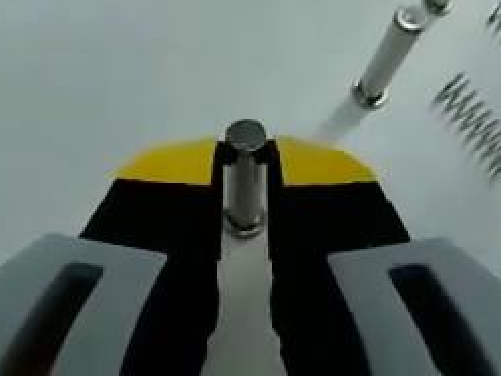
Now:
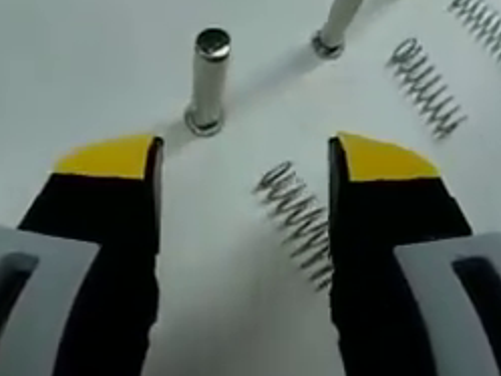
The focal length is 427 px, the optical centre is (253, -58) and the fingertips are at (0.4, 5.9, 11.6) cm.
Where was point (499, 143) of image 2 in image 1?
out of view
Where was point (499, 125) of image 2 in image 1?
out of view
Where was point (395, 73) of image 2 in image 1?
[443, 110]
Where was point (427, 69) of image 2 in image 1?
[477, 102]
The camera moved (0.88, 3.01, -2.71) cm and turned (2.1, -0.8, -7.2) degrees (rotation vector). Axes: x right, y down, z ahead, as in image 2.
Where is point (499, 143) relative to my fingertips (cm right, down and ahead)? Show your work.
Match in image 1: out of view, so can't triangulate
Depth by eye ≈ 16.9 cm
Right of the camera ≈ 12.3 cm
Down from the camera ≈ 10.0 cm
Offset = (right, down, depth) - fingertips = (12.3, 10.0, 16.9) - (0.4, 5.9, 11.6) = (11.9, 4.1, 5.3) cm
Between the fingers? no
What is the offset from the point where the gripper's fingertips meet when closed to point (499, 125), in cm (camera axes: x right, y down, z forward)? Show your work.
Match in image 1: out of view, so can't triangulate
Depth by eye ≈ 17.8 cm
Right of the camera ≈ 12.7 cm
Down from the camera ≈ 9.4 cm
Offset = (right, down, depth) - fingertips = (12.7, 9.4, 17.8) - (0.4, 5.9, 11.6) = (12.3, 3.5, 6.2) cm
Between the fingers? no
